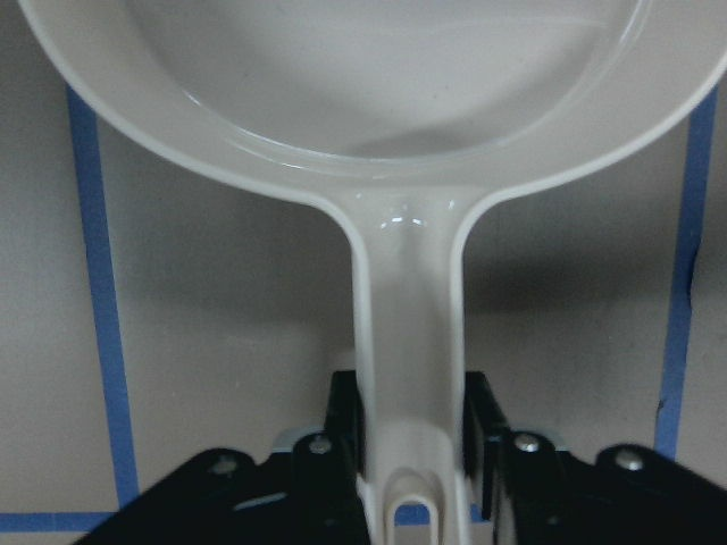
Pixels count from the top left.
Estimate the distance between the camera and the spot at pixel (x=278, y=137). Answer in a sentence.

The distance between the lens and the spot at pixel (x=278, y=137) is 7.9 inches.

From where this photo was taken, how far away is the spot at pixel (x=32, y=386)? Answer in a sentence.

The scene depth at the spot at pixel (x=32, y=386) is 8.8 inches.

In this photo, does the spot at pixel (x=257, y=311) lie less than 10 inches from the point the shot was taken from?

yep

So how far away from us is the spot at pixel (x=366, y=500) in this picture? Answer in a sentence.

Looking through the camera, the spot at pixel (x=366, y=500) is about 5.8 inches away.

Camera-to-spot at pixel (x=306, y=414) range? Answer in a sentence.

The spot at pixel (x=306, y=414) lies at roughly 9.0 inches from the camera.

